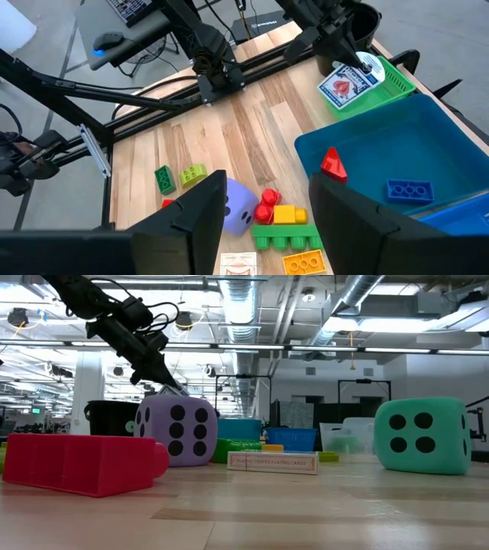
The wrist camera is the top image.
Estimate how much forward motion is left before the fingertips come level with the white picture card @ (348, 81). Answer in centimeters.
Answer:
About 38.3 centimetres.
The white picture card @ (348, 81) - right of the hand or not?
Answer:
Yep.
